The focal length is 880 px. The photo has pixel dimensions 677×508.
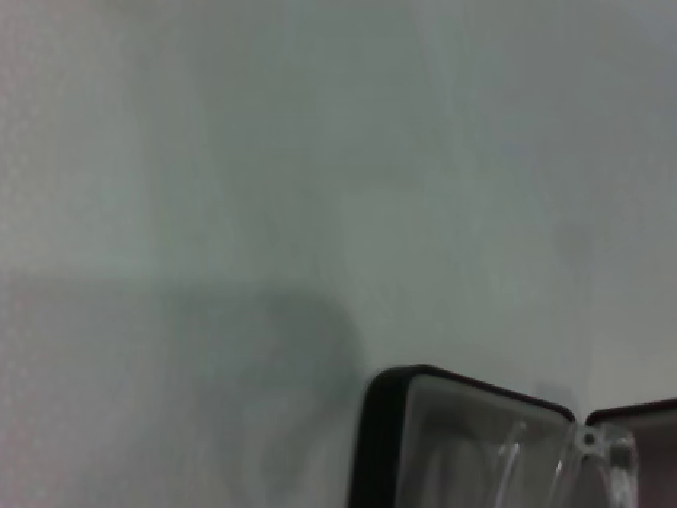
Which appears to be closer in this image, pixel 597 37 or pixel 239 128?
pixel 239 128

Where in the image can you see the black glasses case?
[398, 482]

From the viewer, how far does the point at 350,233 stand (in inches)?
9.20

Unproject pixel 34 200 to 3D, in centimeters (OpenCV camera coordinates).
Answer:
(-6.3, -1.1, 18.2)

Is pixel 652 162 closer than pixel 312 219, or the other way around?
pixel 312 219

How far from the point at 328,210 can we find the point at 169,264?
0.05 meters

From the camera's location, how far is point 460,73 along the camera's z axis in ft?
0.89

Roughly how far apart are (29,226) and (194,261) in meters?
0.04

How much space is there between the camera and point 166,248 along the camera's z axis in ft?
0.65

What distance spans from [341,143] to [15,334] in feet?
0.33

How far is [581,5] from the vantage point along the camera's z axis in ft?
1.03

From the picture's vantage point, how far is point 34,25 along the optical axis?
0.19 m

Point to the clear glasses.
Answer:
[600, 504]

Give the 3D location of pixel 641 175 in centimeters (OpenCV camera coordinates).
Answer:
(10.7, -2.8, 31.6)

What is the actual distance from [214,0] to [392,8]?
6.1cm

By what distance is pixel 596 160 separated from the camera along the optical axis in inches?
11.88

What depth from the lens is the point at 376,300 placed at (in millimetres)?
235

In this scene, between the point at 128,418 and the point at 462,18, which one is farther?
the point at 462,18

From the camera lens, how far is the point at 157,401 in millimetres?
192
